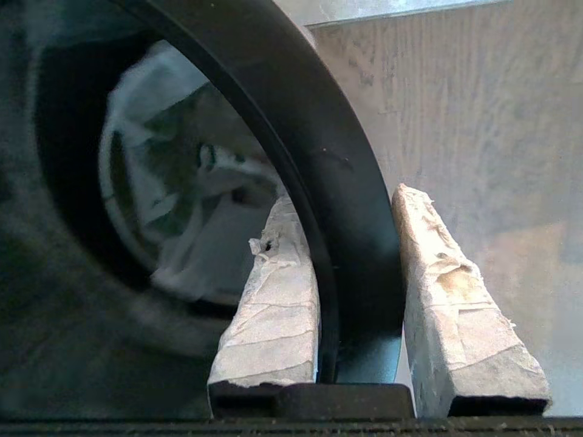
Input: Is the point at (463, 127) in excess of 44cm from the lens? Answer in JSON.
Output: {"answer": true}
Input: Is the point at (481, 24) in excess of 90cm from the lens? Answer in JSON.
Output: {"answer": false}
Input: Is the point at (497, 206) in excess of 100cm from the lens? Answer in JSON.
Output: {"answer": false}
